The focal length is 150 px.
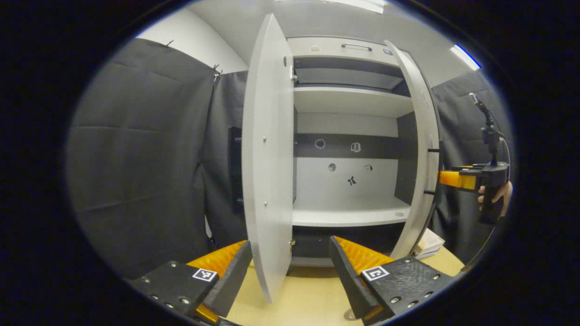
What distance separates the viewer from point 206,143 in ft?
3.40

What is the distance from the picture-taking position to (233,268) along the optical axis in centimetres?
8.3

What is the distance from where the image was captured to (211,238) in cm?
102.0

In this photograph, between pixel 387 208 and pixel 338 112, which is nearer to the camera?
pixel 387 208

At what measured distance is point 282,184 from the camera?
303 mm

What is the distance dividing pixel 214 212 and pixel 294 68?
117.2 centimetres

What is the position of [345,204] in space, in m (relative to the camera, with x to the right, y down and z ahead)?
(0.233, 0.198, 0.580)

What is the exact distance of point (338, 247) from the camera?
11.6 cm

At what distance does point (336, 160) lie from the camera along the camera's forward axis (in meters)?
0.69

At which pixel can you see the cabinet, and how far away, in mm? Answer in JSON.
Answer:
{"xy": [352, 149], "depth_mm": 669}

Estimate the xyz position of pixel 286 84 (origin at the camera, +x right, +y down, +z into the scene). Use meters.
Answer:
(-0.006, -0.220, 0.328)

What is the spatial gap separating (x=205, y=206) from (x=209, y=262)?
114.3cm

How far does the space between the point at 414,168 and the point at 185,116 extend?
4.458 ft

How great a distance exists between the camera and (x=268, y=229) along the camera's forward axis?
0.716ft

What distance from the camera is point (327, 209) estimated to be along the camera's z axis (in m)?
0.54

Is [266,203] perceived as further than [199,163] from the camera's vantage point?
No

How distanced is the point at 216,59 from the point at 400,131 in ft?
6.30

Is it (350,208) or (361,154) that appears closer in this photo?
(350,208)
